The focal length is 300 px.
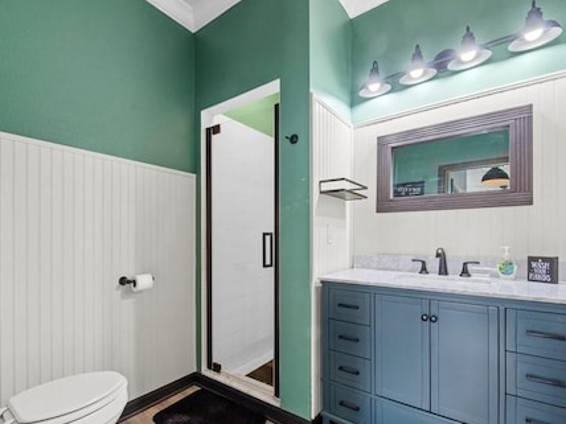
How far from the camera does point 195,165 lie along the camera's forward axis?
2.46m

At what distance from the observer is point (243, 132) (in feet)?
9.24

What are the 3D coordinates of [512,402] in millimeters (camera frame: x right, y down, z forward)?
(977, 826, 1318)

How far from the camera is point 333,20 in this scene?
7.41 ft

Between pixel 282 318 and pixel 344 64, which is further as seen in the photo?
pixel 344 64

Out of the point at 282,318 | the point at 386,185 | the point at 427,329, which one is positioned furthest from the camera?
the point at 386,185

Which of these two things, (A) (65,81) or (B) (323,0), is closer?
(A) (65,81)

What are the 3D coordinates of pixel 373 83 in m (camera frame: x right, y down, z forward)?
(0.63, -0.90, 2.30)

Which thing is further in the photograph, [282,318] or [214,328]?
[214,328]

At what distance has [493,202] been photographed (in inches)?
76.6

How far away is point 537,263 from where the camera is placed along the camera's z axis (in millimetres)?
1744

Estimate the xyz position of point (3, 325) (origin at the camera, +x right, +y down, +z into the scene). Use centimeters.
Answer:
(-137, 56, 134)

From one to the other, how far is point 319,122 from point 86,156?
143cm

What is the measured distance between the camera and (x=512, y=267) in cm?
179

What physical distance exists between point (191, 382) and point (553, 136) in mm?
2881

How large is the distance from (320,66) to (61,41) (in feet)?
5.07

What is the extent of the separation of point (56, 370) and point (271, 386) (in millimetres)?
1425

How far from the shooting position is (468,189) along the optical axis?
2.04 meters

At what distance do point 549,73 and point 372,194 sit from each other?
3.74 ft

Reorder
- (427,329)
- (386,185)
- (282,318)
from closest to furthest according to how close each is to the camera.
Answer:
(427,329), (282,318), (386,185)

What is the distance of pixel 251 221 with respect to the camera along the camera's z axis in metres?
2.85

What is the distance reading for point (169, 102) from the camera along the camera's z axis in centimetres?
232

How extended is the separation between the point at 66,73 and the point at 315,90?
4.83ft
